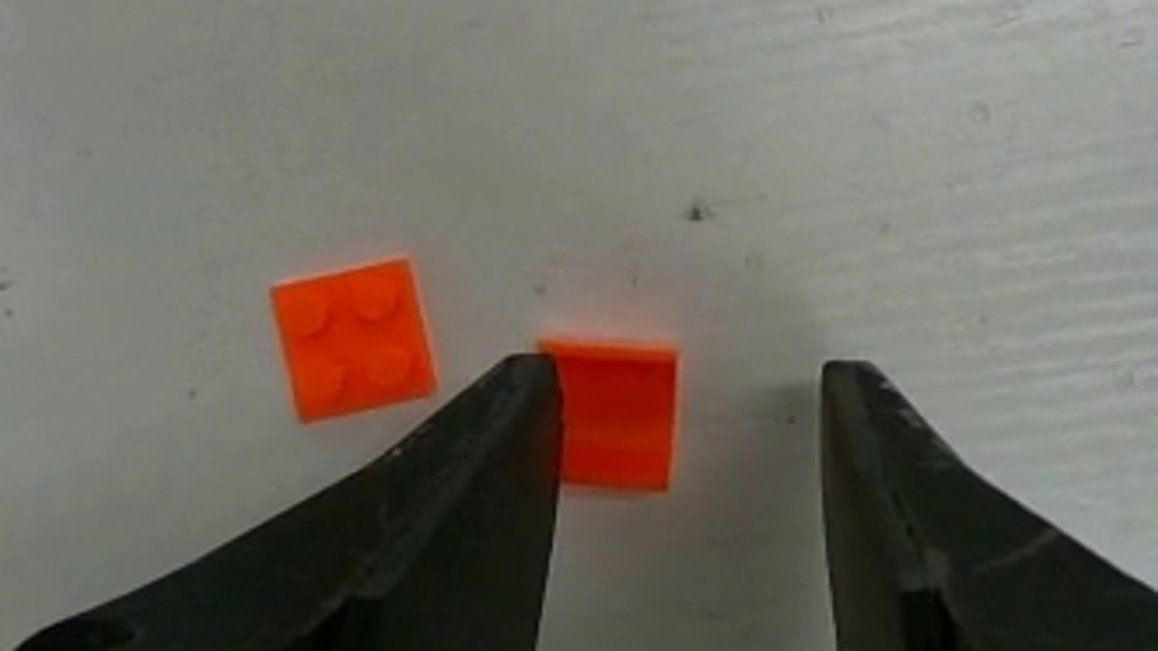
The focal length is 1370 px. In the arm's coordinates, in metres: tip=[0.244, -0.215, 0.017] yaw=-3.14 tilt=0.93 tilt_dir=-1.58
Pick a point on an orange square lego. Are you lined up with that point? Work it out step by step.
Orange square lego: at (351, 327)
Spot straight below the gripper: (709, 383)
Offset right in the image ≈ -0.042 m
Offset up in the image ≈ 0.007 m
Image right, in the arm's axes = (cos(yaw), sin(yaw)) = (cos(-3.14), sin(-3.14)) = (-1.000, -0.002)
Image up, in the arm's axes = (-sin(yaw), cos(yaw)) = (0.002, -1.000)
Move = offset right × image right + offset up × image up = -0.042 × (-1.000, -0.002) + 0.007 × (0.002, -1.000) = (0.042, -0.007) m
Goal = tip + move = (0.244, -0.215) + (0.042, -0.007) = (0.286, -0.222) m
Distance to move = √(0.042² + (-0.007)²) = 0.043 m
Lined up (within 0.02 m)? 0.043 ≥ 0.02, so no
